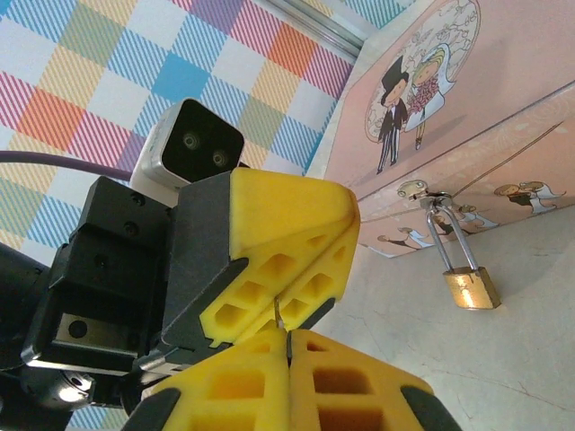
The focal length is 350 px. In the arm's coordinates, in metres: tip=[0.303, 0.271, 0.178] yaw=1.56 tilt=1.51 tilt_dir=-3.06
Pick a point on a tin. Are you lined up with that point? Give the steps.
Tin: at (503, 118)
Where the gripper would land if lowered straight down: right of the image
Gap right in the image: about 0.078 m (measured in the arm's xy plane; from this camera angle, the point appears left of the landing spot)
Gap up in the image: about 0.108 m
Image right, in the arm's axes = (cos(yaw), sin(yaw)) = (cos(1.56), sin(1.56)) = (0.011, 1.000)
Image up, in the arm's axes = (-sin(yaw), cos(yaw)) = (-1.000, 0.011)
Move = gap right * image right + gap up * image up = 0.078 * (0.011, 1.000) + 0.108 * (-1.000, 0.011) = (-0.107, 0.079) m
Target = tip + move = (0.303, 0.271) + (-0.107, 0.079) = (0.196, 0.350) m
Length of the move = sqrt((-0.107)^2 + 0.079^2) = 0.133 m
Lined up (within 0.02 m)? 0.133 >= 0.02, so no
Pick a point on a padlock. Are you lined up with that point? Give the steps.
Padlock: at (469, 289)
Where the gripper would land if lowered straight down: right of the image
Gap right in the image: about -0.010 m
Gap up in the image: about 0.106 m
Image right, in the arm's axes = (cos(yaw), sin(yaw)) = (cos(1.56), sin(1.56)) = (0.011, 1.000)
Image up, in the arm's axes = (-sin(yaw), cos(yaw)) = (-1.000, 0.011)
Move = gap right * image right + gap up * image up = -0.010 * (0.011, 1.000) + 0.106 * (-1.000, 0.011) = (-0.106, -0.009) m
Target = tip + move = (0.303, 0.271) + (-0.106, -0.009) = (0.197, 0.262) m
Length of the move = sqrt((-0.106)^2 + (-0.009)^2) = 0.106 m
Lined up (within 0.02 m)? 0.106 >= 0.02, so no
